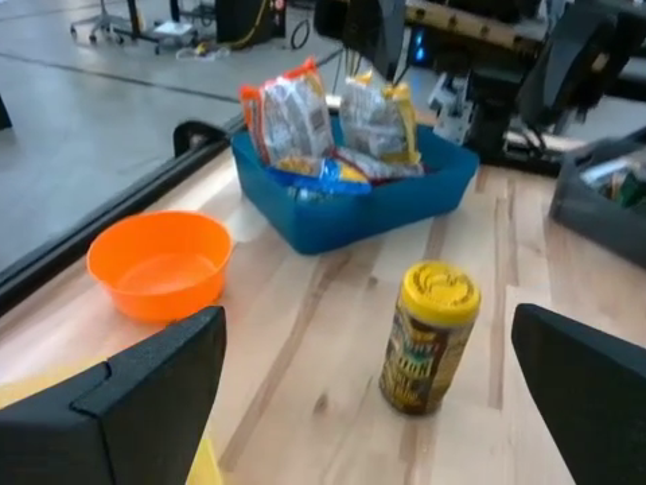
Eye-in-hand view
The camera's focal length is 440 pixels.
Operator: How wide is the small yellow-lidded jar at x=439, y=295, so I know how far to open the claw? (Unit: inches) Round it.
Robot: It's about 2 in across.
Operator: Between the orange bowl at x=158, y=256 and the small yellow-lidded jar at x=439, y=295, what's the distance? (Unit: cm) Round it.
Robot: Estimated: 29 cm.
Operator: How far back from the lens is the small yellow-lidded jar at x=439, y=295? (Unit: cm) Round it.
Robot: It's about 26 cm away.
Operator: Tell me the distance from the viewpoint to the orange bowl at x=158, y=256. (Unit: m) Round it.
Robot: Roughly 0.42 m.
